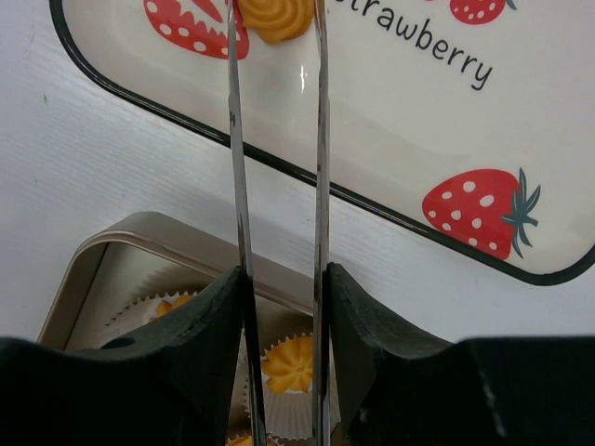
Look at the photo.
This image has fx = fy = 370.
Depth reading at the surface at (283, 150) in centimeters? -> 21.4 centimeters
For this image, determine the depth of the surface at (136, 257). Give it in centimeters. -> 21.5 centimeters
What distance separates the surface at (272, 328) from the camera in centimeters? -> 23.2 centimeters
what is distance of the surface at (387, 20) to the camera
Give it in centimeters. -> 20.8 centimeters
Camera distance of the surface at (256, 182) in centimeters? -> 21.8 centimeters
